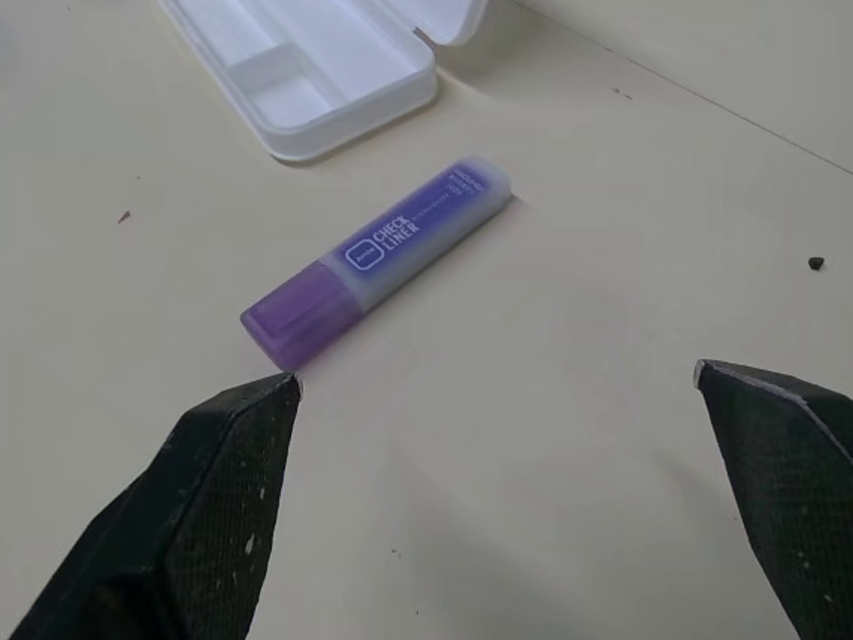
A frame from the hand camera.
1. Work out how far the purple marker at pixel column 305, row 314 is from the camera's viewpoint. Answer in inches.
Approximately 7.9 in.
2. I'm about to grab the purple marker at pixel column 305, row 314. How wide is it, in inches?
Approximately 1.0 in.
